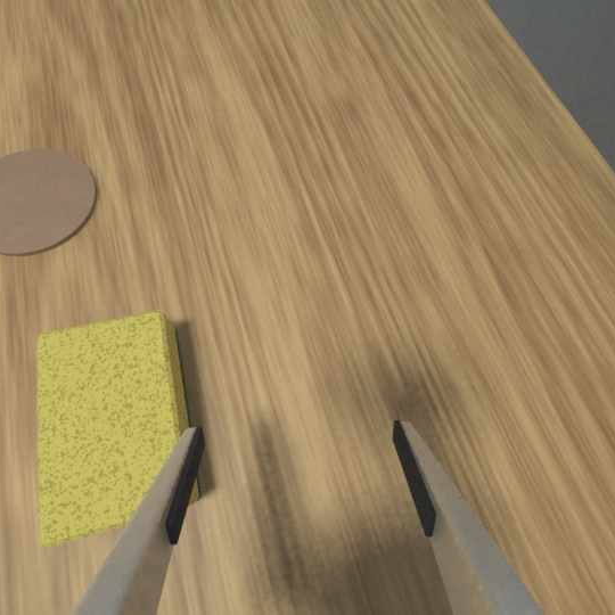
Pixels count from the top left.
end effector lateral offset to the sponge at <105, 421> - Left: 0.095 m
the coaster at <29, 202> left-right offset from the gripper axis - Left: 0.186 m
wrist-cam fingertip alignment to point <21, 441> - Left: 0.155 m / down: 0.052 m
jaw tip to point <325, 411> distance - 0.086 m
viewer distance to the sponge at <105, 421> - 0.186 m
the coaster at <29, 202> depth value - 0.264 m
